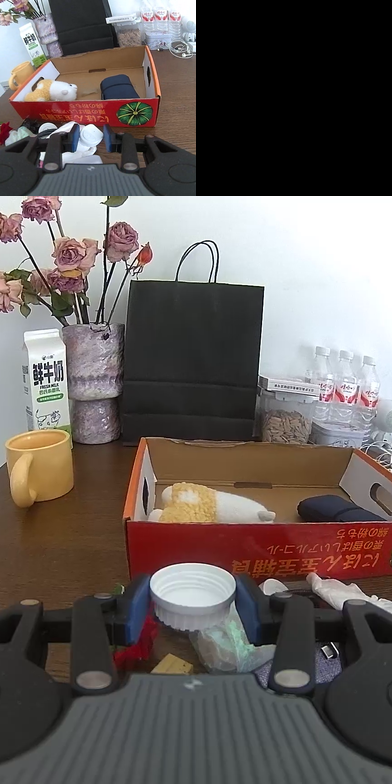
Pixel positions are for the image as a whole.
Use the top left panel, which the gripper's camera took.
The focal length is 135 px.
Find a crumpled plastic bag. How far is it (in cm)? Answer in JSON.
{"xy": [18, 134], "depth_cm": 21.5}
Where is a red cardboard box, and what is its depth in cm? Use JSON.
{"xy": [83, 111], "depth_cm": 23.3}
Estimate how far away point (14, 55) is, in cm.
89.6
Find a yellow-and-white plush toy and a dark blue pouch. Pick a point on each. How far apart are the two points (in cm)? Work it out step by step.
Yellow-and-white plush toy: at (53, 91), depth: about 32.0 cm
Dark blue pouch: at (118, 89), depth: about 26.6 cm
Offset across the image: about 14.7 cm
Depth offset = 32.0 - 26.6 = 5.4 cm
Straight-line distance = sqrt(offset across the image^2 + depth offset^2) = sqrt(14.7^2 + 5.4^2) = 15.7 cm
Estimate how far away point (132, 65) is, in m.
0.39
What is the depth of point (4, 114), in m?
0.38
